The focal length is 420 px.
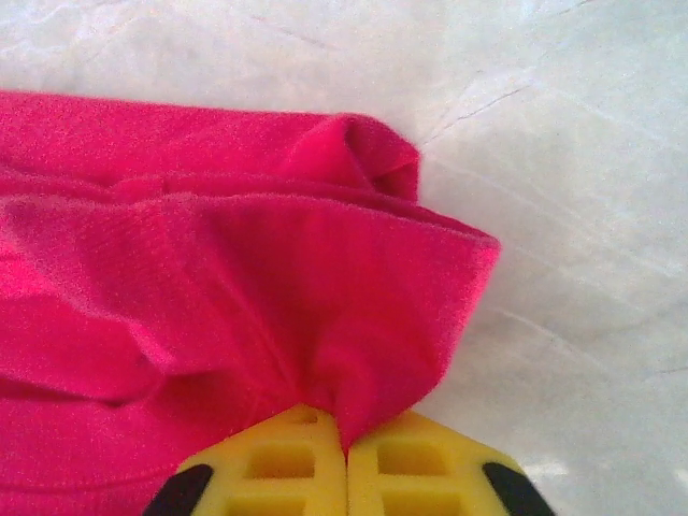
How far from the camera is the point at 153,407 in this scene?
0.370 feet

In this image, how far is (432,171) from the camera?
95mm

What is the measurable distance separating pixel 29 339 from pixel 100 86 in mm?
77

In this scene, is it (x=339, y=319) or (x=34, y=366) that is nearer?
(x=339, y=319)

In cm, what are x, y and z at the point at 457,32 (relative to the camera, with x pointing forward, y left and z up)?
(8.9, -2.5, 4.8)

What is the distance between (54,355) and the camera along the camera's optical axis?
4.77 inches

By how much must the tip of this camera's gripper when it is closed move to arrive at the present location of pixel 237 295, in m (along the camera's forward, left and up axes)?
(0.002, 0.024, 0.027)

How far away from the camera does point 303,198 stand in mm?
91

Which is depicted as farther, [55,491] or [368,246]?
[55,491]

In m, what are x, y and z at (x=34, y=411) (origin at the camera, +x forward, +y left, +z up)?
(0.125, 0.091, -0.045)

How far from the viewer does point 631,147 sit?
0.082 metres

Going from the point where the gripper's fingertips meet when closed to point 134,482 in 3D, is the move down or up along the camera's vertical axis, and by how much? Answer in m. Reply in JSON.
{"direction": "down", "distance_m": 0.028}

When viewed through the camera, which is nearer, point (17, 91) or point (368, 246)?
point (368, 246)

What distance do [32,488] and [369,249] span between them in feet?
0.413

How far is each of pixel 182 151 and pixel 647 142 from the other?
103mm

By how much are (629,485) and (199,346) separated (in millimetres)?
102

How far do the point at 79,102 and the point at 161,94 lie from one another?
0.079ft

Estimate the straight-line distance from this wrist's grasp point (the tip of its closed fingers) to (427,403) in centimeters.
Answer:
2.4

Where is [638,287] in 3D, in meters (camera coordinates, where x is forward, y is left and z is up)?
(0.086, -0.061, -0.006)

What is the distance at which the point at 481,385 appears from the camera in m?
0.100

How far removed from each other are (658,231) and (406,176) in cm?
5.2

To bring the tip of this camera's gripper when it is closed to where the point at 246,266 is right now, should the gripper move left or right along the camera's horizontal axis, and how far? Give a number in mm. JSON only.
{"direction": "left", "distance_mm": 22}

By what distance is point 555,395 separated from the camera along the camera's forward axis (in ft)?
0.311

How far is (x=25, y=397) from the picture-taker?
0.126 metres

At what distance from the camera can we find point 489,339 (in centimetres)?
9.7
